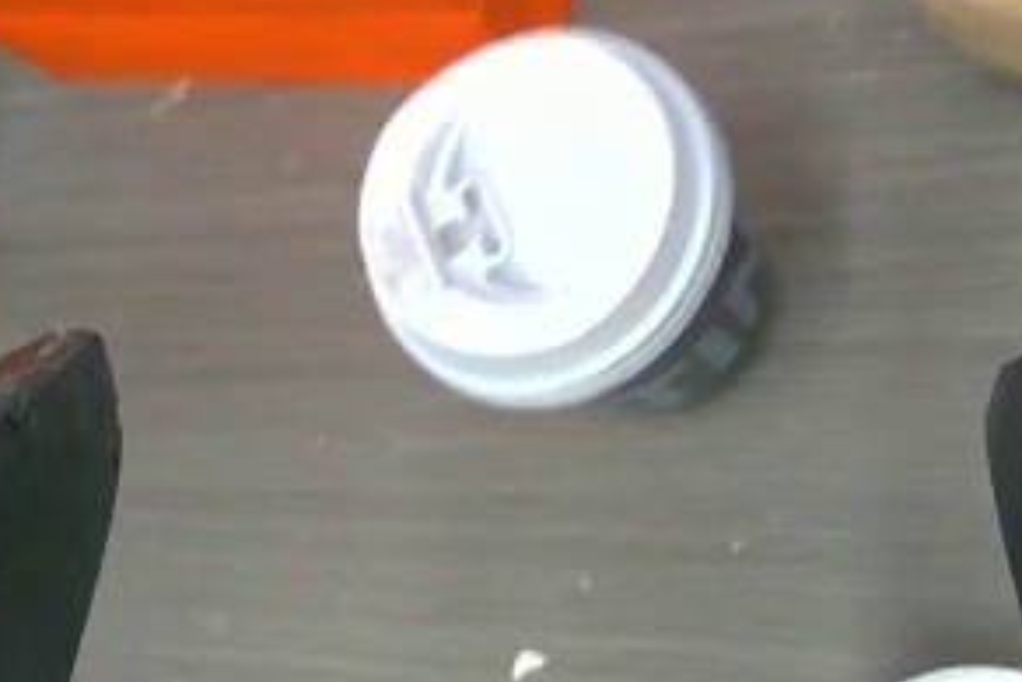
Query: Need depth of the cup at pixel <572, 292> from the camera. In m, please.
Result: Roughly 0.333 m from the viewpoint.
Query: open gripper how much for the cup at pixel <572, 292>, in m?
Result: The cup at pixel <572, 292>: about 0.085 m.
